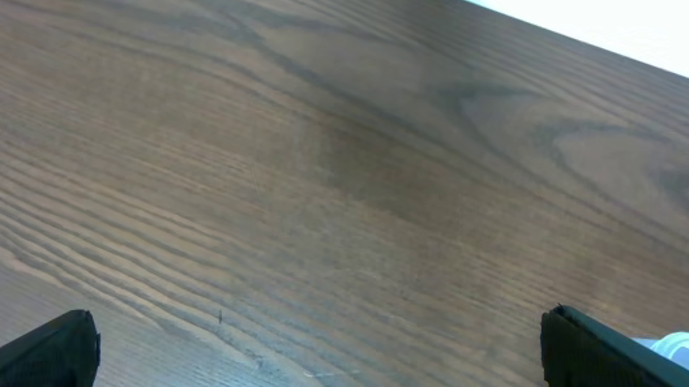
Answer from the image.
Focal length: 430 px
Q: How far into the scene is the point at [577, 375], counting from the camera in inches? Answer in a sentence.
A: The point at [577, 375] is at a depth of 3 in.
Q: Which one is closer to the lens, the point at [120, 310] or the point at [128, 48], in this image? Answer in a sentence.
A: From the camera's viewpoint, the closer of the point at [120, 310] and the point at [128, 48] is the point at [120, 310].
Q: Depth of the point at [506, 351] from the viewer in inches? Answer in a sentence.
A: From the viewpoint of this photo, the point at [506, 351] is 12 in away.
Q: Report the depth value at the point at [448, 98]. Give it in inches. Answer in a sentence.
A: Measured from the camera, the point at [448, 98] is 14 in away.
Q: How much larger is the depth of the point at [309, 9] than that of the point at [124, 340] in inches? Answer in a sentence.
A: How much farther the point at [309, 9] is than the point at [124, 340] from the camera: 3 in.
